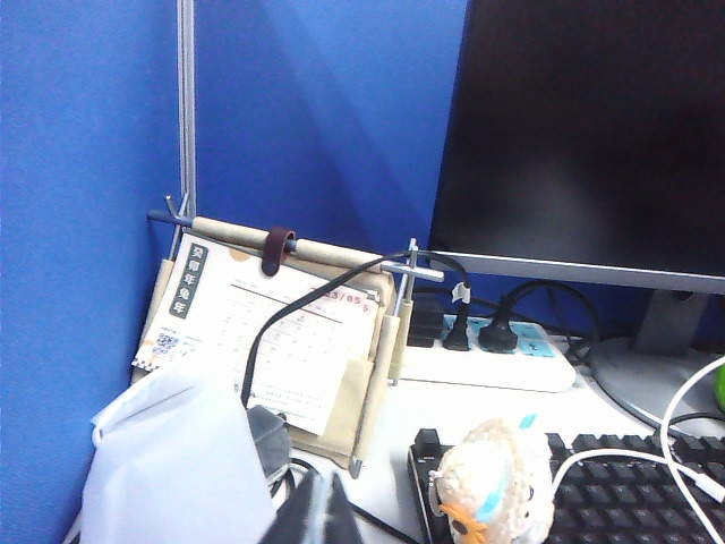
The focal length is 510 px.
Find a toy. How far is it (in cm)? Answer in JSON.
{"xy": [492, 481], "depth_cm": 27.0}
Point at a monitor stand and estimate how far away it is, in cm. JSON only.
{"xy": [640, 373], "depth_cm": 54.4}
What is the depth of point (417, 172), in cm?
56.2
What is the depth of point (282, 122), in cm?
53.4
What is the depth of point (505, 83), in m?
0.386
